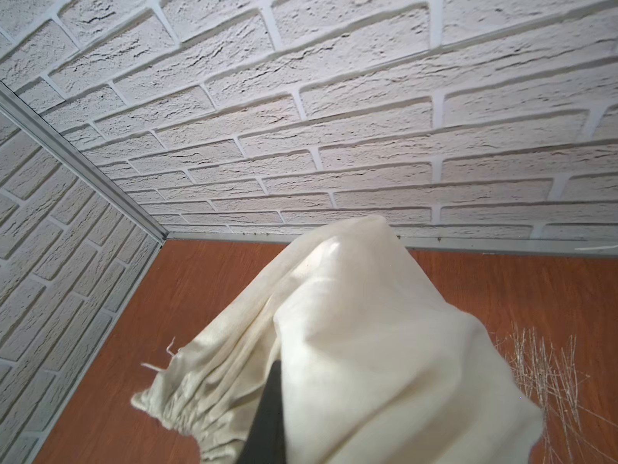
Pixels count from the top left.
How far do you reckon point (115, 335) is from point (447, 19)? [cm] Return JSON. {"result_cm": 83.2}
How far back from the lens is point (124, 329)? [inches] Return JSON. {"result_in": 24.3}
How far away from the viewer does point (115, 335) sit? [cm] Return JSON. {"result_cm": 61.6}
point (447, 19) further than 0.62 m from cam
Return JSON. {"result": false}
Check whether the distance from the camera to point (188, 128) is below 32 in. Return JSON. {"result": true}
